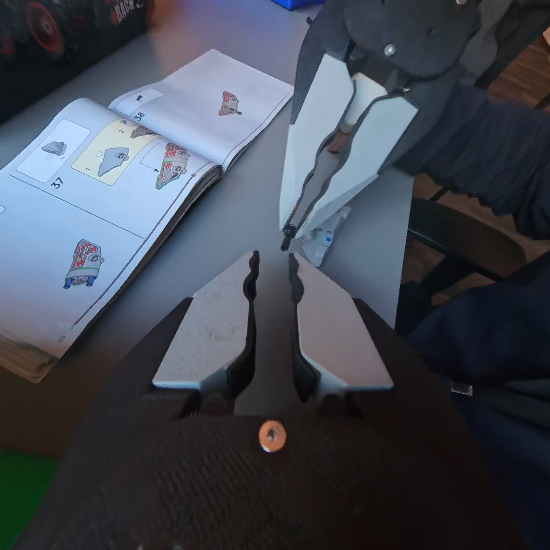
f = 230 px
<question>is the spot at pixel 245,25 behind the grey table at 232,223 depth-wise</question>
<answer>yes</answer>
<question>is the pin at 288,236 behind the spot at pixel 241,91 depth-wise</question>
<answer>no</answer>
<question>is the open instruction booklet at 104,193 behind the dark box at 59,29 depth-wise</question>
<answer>no</answer>
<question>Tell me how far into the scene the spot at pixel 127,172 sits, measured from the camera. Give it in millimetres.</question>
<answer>175mm, roughly.</answer>
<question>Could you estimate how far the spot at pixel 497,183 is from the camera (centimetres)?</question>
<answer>28.0cm.</answer>
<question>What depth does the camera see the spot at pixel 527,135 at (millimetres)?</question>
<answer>The camera is 253mm from the spot at pixel 527,135.</answer>
